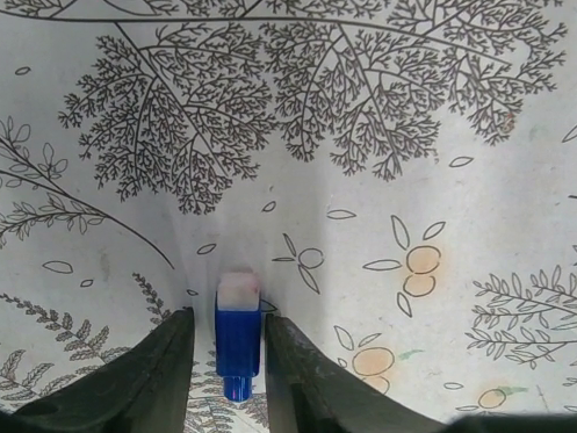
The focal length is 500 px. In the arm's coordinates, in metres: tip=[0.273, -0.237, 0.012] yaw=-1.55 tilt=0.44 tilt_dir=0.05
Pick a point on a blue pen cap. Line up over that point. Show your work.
Blue pen cap: at (238, 344)
Spot straight below the gripper: (223, 328)
Offset right in the picture ≈ 0.005 m
Offset up in the picture ≈ -0.002 m
Picture right, in the arm's axes = (cos(yaw), sin(yaw)) = (cos(-1.55), sin(-1.55)) = (0.021, -1.000)
Picture up, in the arm's axes = (-sin(yaw), cos(yaw)) = (1.000, 0.021)
Move = offset right · picture right + offset up · picture up = 0.005 · (0.021, -1.000) + (-0.002) · (1.000, 0.021) = (-0.002, -0.005) m
New position = tip + move = (0.273, -0.237) + (-0.002, -0.005) = (0.271, -0.242) m
Distance to move = √((-0.002)² + (-0.005)²) = 0.005 m
Lined up before the move (within 0.02 m)? 0.005 < 0.02, so yes
